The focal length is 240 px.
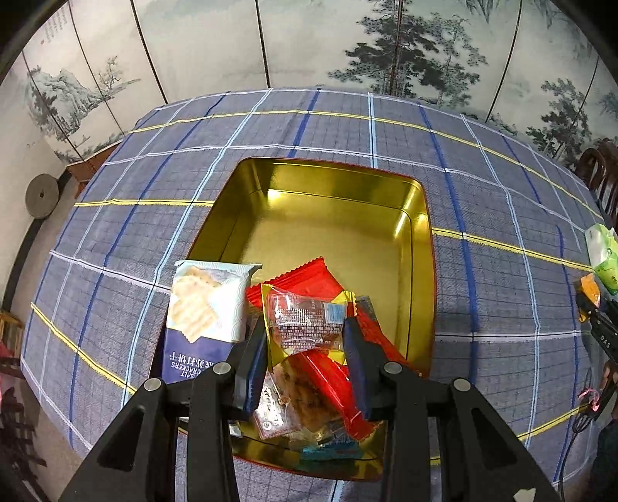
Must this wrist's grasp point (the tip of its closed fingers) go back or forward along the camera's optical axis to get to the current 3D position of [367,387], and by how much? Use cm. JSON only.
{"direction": "back", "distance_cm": 6.1}

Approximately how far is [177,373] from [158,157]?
351mm

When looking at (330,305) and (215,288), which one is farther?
(215,288)

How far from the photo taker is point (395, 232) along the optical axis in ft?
0.727

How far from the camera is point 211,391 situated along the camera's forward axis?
63 millimetres

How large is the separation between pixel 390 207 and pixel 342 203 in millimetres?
51

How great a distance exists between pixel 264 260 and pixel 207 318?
3.47 inches

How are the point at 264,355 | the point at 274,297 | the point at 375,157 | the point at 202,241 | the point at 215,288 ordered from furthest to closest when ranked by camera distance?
the point at 375,157 → the point at 202,241 → the point at 215,288 → the point at 274,297 → the point at 264,355

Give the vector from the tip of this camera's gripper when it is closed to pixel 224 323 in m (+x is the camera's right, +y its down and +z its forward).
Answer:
(-0.051, 0.003, 0.007)

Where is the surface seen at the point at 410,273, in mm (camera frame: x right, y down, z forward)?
(93, 10, 201)

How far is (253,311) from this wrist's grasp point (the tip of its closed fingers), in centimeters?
3.8

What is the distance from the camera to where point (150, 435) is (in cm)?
4.1

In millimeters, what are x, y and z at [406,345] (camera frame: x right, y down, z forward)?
(79, 67, 172)

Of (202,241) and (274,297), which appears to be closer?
(274,297)

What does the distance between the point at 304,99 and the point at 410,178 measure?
12.16 inches

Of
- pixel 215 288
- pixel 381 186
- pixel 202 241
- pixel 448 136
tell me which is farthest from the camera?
pixel 448 136

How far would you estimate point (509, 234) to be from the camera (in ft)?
0.711

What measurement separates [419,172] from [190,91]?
3.438 feet

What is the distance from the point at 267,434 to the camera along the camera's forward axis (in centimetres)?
12.7

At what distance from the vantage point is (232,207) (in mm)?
213

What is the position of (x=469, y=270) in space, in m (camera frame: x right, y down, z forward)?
(0.161, 0.008, 0.199)

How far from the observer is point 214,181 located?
0.882 feet

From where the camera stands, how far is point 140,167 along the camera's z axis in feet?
1.007

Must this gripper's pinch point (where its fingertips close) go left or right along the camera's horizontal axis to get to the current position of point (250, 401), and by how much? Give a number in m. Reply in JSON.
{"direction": "left", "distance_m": 0.019}

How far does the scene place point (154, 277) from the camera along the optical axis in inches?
8.28

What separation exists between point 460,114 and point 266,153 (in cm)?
42.4

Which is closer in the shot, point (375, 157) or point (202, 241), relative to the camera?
point (202, 241)
